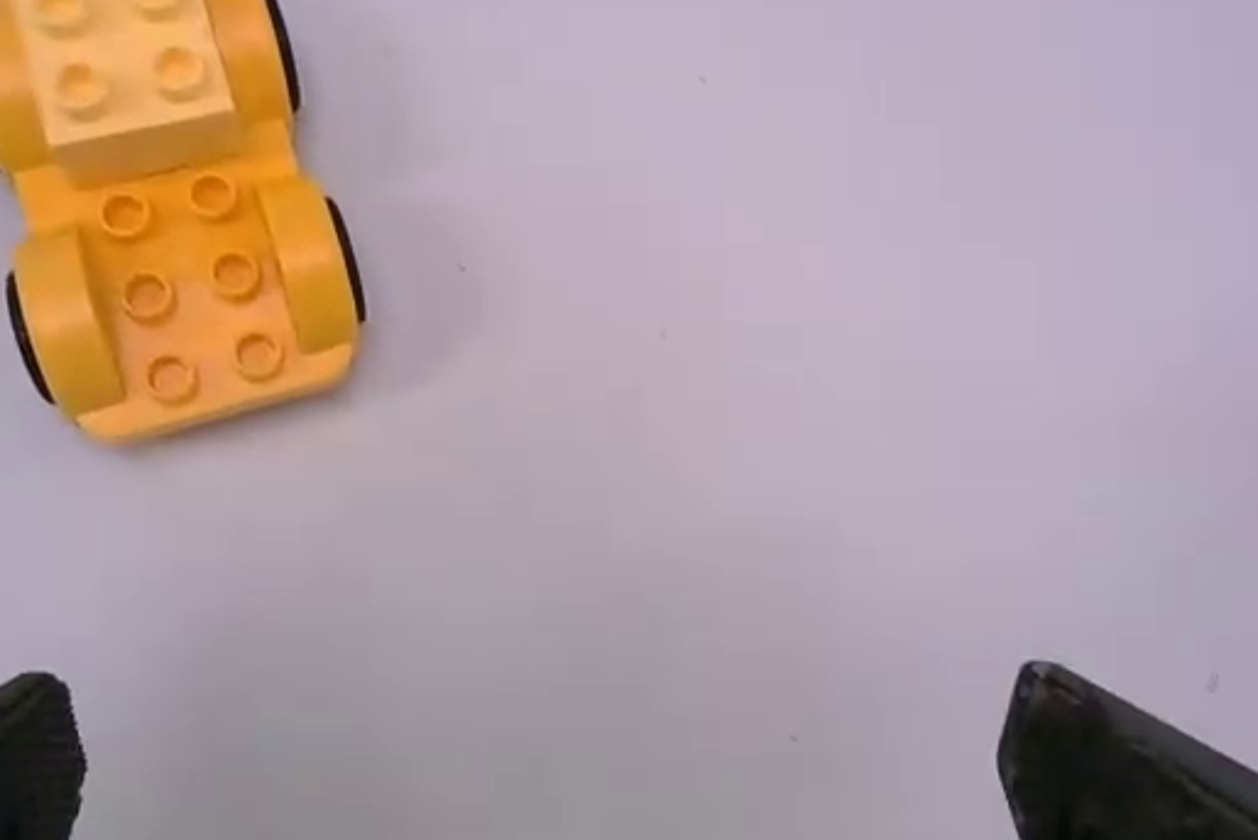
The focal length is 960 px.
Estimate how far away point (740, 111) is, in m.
0.237
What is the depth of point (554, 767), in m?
0.194
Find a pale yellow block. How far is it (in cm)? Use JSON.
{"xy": [121, 47], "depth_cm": 16.5}
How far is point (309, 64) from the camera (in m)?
0.215
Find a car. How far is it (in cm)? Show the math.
Pixel: (189, 297)
Edge pixels: (23, 213), (294, 138)
Size in the image = √((294 − 23)² + (213 − 138)²) = 281 px
Actual size ≈ 5.1 cm
Depth = focal length × actual size / size in the image = 960 × 5.1 / 281 = 17.4 cm
